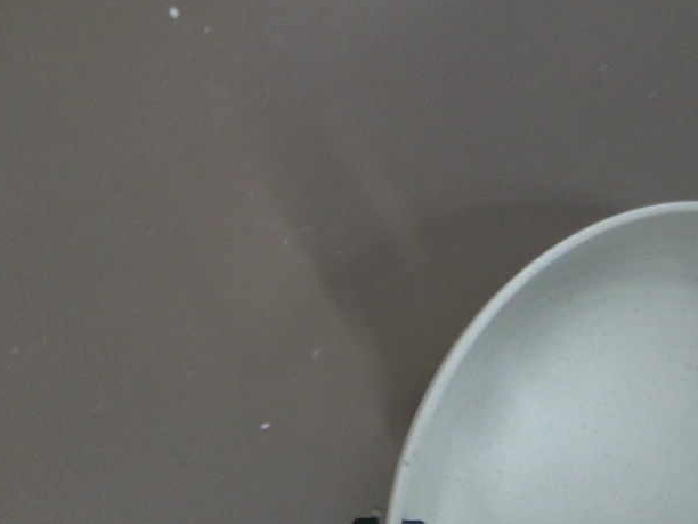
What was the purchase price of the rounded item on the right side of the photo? The purchase price cannot be determined from the photo.
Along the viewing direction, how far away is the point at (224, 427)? ~18.3 cm
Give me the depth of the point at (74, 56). ~17.5 cm
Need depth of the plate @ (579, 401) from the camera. ~18.2 cm
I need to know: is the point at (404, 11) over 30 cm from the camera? no
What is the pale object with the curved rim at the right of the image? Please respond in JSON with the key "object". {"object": "plate or shallow bowl"}
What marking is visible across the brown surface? Scattered small pale specks
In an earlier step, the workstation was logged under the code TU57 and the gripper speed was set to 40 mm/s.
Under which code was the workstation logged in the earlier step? TU57
